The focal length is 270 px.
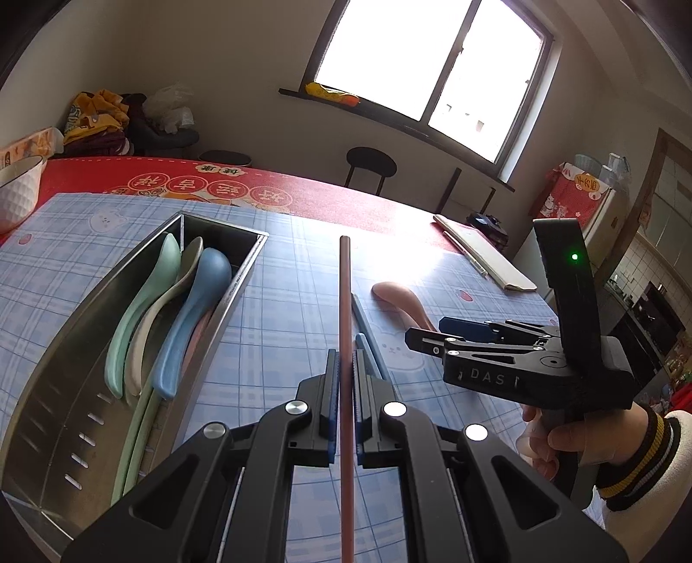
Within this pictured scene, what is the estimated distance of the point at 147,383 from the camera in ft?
0.403

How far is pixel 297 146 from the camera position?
1087 millimetres

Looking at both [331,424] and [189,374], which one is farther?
[189,374]

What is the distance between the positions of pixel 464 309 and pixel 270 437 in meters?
0.320

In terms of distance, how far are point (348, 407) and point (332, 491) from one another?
6.4cm

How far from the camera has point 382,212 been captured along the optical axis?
20.03 inches

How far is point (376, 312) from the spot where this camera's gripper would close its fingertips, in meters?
0.135

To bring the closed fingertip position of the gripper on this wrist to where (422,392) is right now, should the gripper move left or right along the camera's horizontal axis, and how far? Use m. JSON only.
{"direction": "right", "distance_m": 0.064}

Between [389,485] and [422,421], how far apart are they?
10.1 centimetres

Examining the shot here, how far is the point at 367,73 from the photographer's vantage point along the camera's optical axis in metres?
1.024

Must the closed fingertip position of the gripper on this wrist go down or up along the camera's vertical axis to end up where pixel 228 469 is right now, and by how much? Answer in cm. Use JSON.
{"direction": "down", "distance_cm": 1.8}

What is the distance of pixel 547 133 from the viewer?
1.193m

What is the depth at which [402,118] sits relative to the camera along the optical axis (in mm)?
1196

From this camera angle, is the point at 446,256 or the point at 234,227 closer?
the point at 234,227

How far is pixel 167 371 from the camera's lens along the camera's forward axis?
0.404 ft

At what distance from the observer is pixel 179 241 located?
0.217m

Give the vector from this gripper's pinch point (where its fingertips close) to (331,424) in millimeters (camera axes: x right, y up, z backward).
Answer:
(-3, -6, 57)

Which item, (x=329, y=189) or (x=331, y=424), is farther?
(x=329, y=189)

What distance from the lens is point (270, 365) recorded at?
175 millimetres

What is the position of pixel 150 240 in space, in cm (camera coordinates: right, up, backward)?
(-15.3, 3.8, -16.8)

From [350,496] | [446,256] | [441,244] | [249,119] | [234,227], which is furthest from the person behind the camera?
[249,119]

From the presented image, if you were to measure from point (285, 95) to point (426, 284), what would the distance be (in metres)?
1.074

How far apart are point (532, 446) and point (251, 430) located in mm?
184

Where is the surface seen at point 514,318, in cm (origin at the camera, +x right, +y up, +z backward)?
(27.3, -4.8, -36.2)

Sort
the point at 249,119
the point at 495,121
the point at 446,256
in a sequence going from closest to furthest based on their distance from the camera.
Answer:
the point at 446,256 < the point at 249,119 < the point at 495,121

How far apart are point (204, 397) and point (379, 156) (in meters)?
1.225

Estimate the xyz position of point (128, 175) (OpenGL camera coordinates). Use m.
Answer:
(-0.374, 0.196, -0.318)
